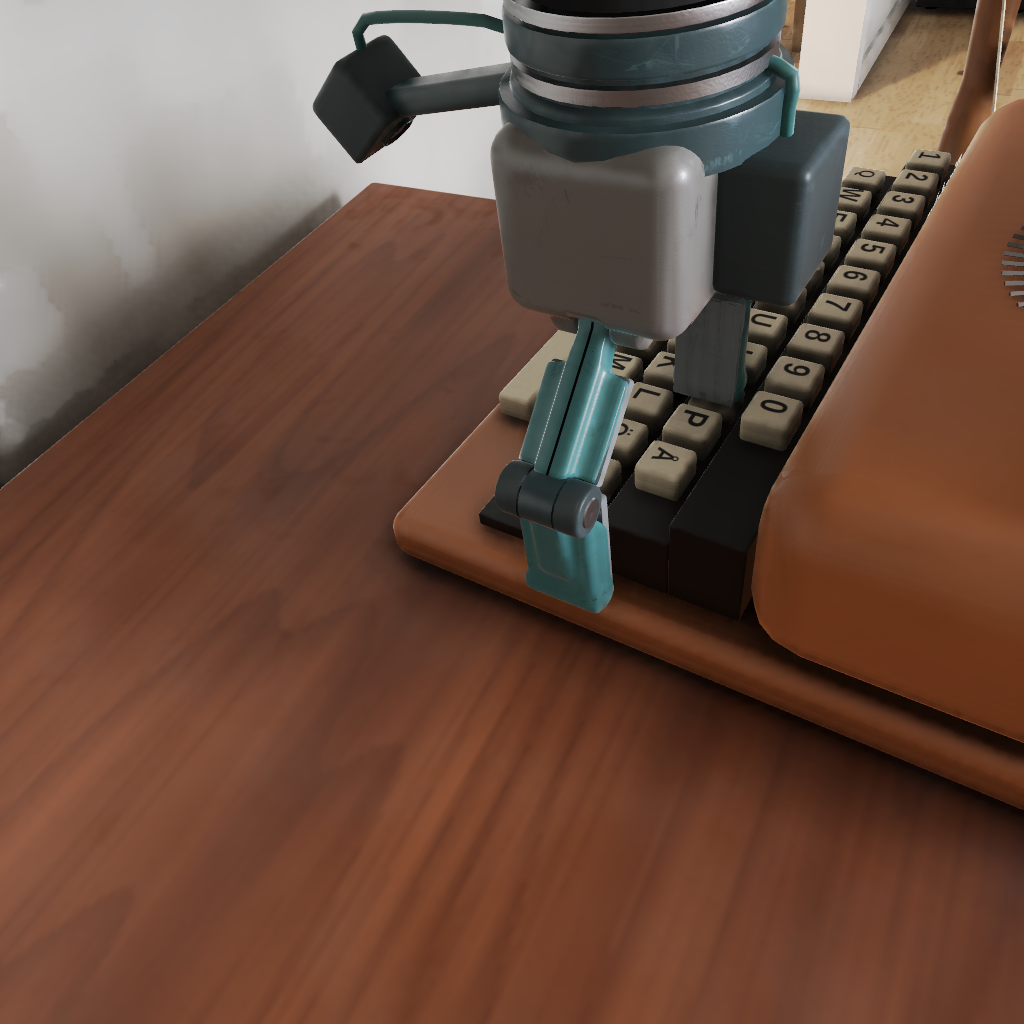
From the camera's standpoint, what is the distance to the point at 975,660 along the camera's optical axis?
23.9cm

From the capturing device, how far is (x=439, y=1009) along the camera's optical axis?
0.25 m

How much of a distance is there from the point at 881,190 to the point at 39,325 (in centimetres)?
43.1

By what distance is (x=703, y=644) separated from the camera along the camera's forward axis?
30.5 centimetres

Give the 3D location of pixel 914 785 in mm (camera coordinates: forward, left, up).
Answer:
(284, -126, -86)

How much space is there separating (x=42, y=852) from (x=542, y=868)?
0.545 ft

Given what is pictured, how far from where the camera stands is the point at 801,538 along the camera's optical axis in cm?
25.0

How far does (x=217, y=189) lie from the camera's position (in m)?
0.55

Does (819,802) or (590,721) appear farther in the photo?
(590,721)

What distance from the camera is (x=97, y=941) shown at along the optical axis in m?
0.28

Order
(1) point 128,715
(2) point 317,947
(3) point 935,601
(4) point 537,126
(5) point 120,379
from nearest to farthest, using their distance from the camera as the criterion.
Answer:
(4) point 537,126 < (3) point 935,601 < (2) point 317,947 < (1) point 128,715 < (5) point 120,379

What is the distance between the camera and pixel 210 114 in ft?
1.74

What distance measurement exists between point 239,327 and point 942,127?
2.23 metres

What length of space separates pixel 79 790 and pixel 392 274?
33.6cm

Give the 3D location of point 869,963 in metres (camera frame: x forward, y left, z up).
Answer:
(0.249, -0.099, -0.124)

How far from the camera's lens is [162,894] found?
11.21 inches

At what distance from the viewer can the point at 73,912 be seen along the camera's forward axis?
28.4cm

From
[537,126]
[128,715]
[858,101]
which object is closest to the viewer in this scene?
[537,126]

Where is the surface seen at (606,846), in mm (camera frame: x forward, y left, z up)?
(280, -29, -104)

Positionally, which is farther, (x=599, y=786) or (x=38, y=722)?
(x=38, y=722)

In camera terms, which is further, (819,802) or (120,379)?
(120,379)

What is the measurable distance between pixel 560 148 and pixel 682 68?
3.1 cm

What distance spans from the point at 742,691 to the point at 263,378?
0.982 feet
